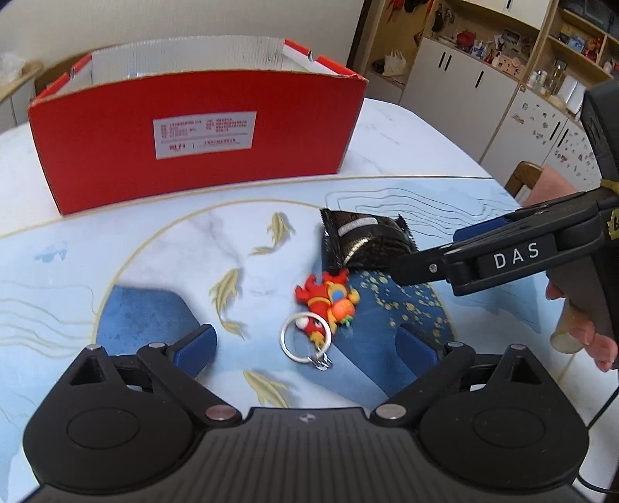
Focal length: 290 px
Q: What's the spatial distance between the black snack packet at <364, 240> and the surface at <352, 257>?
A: 1.4 centimeters
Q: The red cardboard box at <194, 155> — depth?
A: 21.0 centimeters
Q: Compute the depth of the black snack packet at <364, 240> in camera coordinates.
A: 19.6 centimeters
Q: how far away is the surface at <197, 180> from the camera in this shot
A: 23.2 centimeters
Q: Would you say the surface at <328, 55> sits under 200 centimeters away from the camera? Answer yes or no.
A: Yes
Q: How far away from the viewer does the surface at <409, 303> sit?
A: 20.4 centimeters
